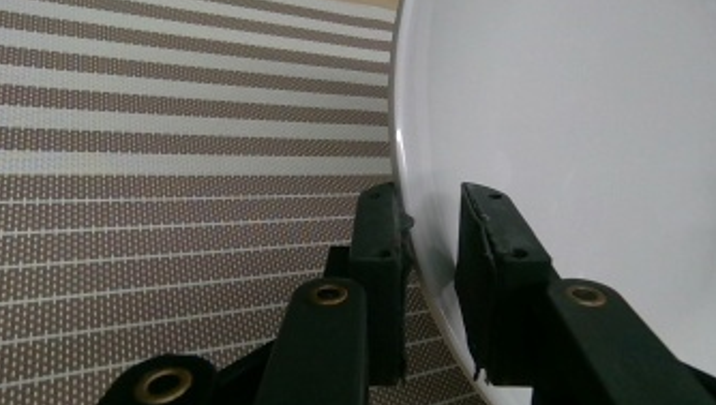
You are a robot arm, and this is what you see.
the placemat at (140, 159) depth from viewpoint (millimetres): 201
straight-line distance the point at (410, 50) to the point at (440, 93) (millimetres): 20
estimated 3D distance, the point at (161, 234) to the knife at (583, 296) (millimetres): knife not visible
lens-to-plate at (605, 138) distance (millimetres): 163
